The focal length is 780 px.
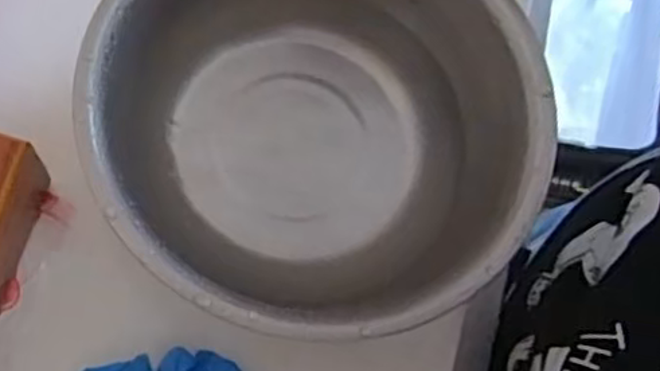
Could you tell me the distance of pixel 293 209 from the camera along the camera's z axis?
0.411 m

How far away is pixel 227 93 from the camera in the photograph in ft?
1.372

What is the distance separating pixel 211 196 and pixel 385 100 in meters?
0.105

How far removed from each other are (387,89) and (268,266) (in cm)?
11.6

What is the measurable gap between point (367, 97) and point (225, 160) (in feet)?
0.272

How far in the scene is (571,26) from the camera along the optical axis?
1.266 m

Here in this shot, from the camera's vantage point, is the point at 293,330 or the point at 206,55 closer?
the point at 293,330

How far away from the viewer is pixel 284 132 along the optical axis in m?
0.421

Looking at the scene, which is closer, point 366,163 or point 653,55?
point 366,163

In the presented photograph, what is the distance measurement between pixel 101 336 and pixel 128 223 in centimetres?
8.7

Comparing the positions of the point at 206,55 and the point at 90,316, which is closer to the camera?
the point at 90,316

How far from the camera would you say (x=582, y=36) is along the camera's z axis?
125.8cm

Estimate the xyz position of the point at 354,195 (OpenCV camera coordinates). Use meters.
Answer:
(0.011, 0.005, 0.415)

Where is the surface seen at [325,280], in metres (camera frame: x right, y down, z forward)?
(-0.003, 0.046, 0.387)

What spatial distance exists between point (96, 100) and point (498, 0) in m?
0.190

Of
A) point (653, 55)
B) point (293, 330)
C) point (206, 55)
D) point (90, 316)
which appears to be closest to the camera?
point (293, 330)

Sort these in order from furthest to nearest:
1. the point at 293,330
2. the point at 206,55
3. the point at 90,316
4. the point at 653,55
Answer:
1. the point at 653,55
2. the point at 206,55
3. the point at 90,316
4. the point at 293,330

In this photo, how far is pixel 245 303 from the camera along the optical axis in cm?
32.1

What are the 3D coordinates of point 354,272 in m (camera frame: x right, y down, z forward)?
(0.010, 0.042, 0.394)

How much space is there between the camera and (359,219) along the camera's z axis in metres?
0.411

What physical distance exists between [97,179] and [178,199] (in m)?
0.062

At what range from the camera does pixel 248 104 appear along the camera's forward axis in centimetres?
42.0

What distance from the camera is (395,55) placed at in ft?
1.387
